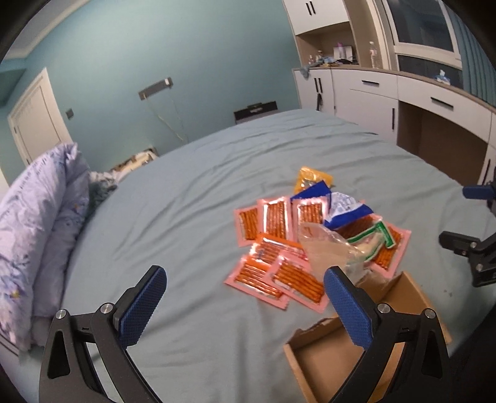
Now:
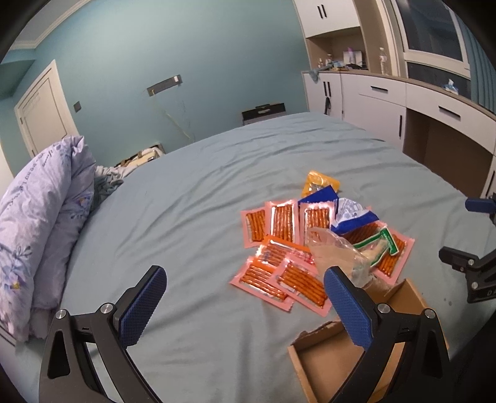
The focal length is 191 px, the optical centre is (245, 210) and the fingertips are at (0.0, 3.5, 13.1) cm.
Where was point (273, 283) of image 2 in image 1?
[267, 281]
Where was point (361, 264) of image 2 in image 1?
[355, 259]
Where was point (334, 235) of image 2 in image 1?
[325, 229]
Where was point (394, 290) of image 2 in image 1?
[391, 283]
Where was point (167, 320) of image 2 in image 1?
[163, 322]
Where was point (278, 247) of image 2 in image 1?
[272, 245]
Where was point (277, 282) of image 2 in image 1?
[272, 280]
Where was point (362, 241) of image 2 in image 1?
[357, 235]
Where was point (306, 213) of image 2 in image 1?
[299, 209]
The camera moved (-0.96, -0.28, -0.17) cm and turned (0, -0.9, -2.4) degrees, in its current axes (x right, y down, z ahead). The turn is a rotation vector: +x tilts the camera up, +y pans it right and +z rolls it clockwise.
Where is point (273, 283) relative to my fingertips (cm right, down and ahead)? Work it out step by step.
In image 1: (267, 281)
Lens distortion: small
Without the rotation = (267, 281) rotated by (0, 0.9, 2.4) degrees = (267, 282)
Disparity in x = 267 − 273 = -6 px, too small to triangulate
Depth by eye ≈ 29.6 cm
Right of the camera ≈ 4.5 cm
Down from the camera ≈ 11.9 cm
Offset = (right, down, depth) − fingertips = (4.5, 11.9, 29.6) − (0.0, 3.5, 13.1) = (4.5, 8.4, 16.5) cm
Between the fingers? no
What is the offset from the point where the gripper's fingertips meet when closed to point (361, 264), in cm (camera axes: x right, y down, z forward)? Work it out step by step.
In image 1: (355, 259)
Lens distortion: too large to triangulate
Depth by eye ≈ 16.7 cm
Right of the camera ≈ 12.0 cm
Down from the camera ≈ 5.6 cm
Offset = (right, down, depth) − fingertips = (12.0, 5.6, 16.7) − (0.0, 3.5, 13.1) = (12.0, 2.1, 3.6) cm
Between the fingers? no
